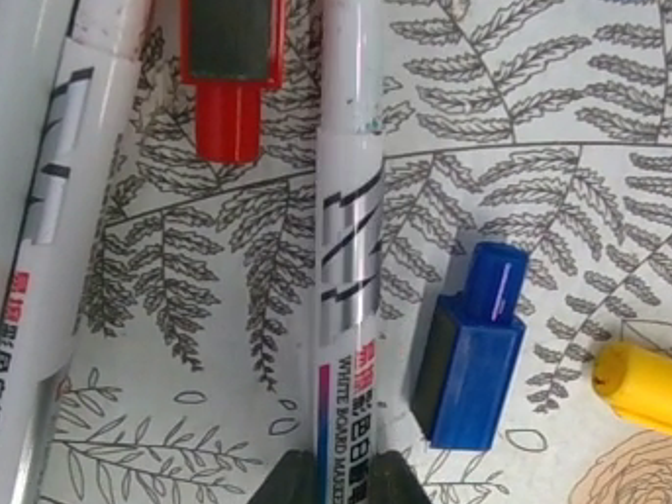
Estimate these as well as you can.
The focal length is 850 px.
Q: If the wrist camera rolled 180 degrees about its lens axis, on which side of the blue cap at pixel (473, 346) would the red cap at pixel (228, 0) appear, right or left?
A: Right.
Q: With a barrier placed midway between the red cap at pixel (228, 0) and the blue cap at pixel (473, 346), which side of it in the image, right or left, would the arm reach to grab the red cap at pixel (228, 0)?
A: Left.
